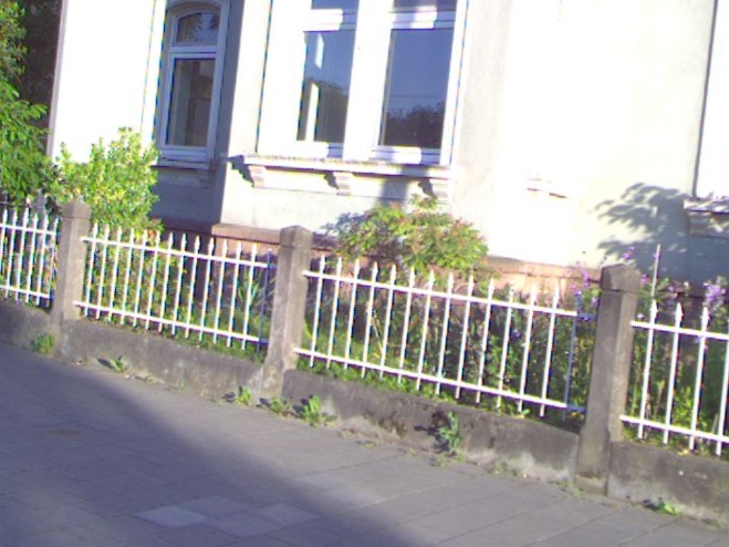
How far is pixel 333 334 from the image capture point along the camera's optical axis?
9.54 metres

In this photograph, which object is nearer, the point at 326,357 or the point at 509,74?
the point at 326,357

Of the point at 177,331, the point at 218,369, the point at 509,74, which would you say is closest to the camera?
the point at 218,369

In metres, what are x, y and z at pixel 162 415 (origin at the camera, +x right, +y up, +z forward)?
(-1.44, -0.97, 7.75)

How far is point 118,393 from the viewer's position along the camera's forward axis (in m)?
8.43

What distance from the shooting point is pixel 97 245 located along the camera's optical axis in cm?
964

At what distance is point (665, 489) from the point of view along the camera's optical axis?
6354mm

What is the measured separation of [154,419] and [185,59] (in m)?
7.92

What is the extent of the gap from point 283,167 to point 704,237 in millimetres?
4210

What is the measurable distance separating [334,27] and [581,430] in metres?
5.84

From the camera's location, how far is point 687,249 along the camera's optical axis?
10176mm

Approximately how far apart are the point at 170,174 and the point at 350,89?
107 inches

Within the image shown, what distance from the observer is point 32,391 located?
321 inches

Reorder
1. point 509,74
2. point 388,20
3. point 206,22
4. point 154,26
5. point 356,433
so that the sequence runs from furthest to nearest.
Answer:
point 206,22 → point 154,26 → point 388,20 → point 509,74 → point 356,433

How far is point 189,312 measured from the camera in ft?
35.0

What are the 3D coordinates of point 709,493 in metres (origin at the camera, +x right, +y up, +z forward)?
(1.94, -1.19, 6.17)

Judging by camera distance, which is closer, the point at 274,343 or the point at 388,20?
the point at 274,343

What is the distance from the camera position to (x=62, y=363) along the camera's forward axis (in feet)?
31.4

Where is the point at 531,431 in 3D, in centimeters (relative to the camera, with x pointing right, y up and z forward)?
(105, -95, 685)

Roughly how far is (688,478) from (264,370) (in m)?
3.29

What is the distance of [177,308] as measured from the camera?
10787mm

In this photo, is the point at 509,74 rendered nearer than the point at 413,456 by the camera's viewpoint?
No

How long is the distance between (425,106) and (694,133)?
689cm
